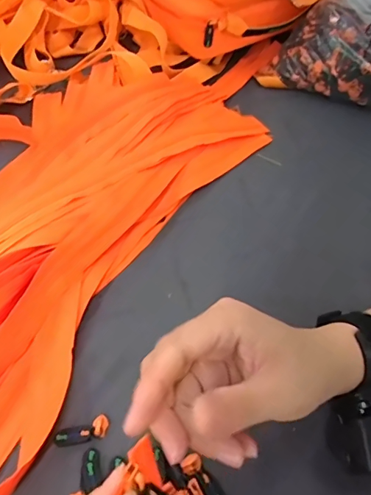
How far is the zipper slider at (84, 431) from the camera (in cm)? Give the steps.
Edges: (54, 444), (109, 423)
True span ≈ 4.2 cm
Span in the image = √((109 − 54)² + (444 − 423)²) = 59 px
Focal length ≈ 450 px
Depth = focal length × true span / span in the image = 450 × 4.2 / 59 = 32.0 cm
